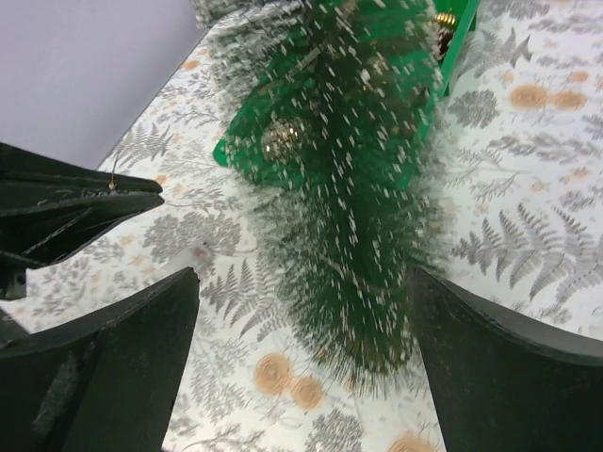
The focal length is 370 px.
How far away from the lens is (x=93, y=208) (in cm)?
20.5

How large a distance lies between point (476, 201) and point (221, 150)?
302mm

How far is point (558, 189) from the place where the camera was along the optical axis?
1.206 feet

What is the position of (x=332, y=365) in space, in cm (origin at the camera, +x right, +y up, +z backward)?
(2.6, -13.1, -35.5)

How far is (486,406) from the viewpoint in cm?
8.5

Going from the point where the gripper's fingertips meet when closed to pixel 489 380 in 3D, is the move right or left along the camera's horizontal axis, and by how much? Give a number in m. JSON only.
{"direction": "right", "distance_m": 0.044}

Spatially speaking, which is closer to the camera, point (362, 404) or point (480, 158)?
point (362, 404)

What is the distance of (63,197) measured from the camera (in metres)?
0.187

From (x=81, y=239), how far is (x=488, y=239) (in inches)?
13.76

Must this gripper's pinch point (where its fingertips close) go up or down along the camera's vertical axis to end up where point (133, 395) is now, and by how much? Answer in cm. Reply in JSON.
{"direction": "down", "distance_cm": 2.3}

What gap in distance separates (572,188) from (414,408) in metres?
0.265

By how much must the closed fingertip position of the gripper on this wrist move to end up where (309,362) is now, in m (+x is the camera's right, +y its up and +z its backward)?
(0.006, -0.111, -0.214)

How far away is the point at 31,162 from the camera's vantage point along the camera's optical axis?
0.605 feet

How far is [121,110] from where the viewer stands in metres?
0.718

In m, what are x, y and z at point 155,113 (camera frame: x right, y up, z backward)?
(-0.268, 0.209, -0.658)

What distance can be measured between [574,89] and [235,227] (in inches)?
16.98

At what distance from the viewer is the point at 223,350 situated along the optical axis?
39.7cm

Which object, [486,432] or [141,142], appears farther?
[141,142]

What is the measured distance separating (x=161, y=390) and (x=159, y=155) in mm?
547

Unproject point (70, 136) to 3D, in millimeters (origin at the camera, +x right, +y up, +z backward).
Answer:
(-421, 169, -655)

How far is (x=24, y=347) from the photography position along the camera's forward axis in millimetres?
71

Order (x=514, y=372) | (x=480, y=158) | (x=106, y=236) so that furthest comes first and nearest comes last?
(x=106, y=236) → (x=480, y=158) → (x=514, y=372)

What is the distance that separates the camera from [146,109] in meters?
0.673

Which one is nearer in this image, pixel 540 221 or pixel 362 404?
pixel 362 404

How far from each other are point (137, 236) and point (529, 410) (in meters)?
0.533

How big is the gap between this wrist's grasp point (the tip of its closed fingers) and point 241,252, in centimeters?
31.2

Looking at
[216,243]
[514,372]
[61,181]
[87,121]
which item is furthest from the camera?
[87,121]
